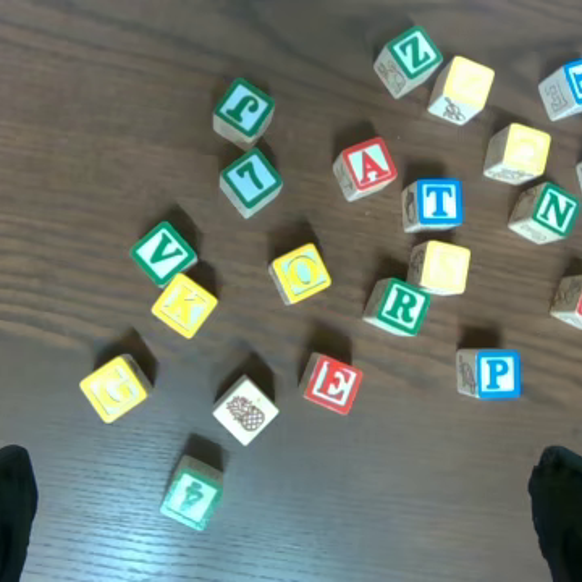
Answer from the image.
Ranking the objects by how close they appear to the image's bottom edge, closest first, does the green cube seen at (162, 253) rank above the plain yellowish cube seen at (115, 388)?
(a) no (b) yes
a

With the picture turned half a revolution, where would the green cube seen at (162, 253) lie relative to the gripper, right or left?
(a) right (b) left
a

